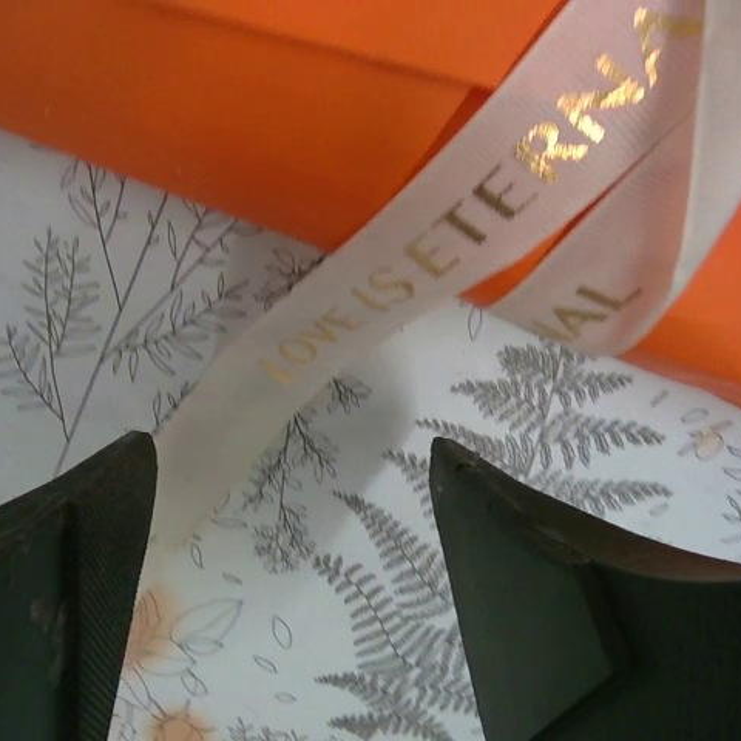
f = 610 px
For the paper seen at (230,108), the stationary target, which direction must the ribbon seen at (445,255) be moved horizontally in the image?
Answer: left
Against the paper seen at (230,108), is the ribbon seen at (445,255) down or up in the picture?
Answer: down
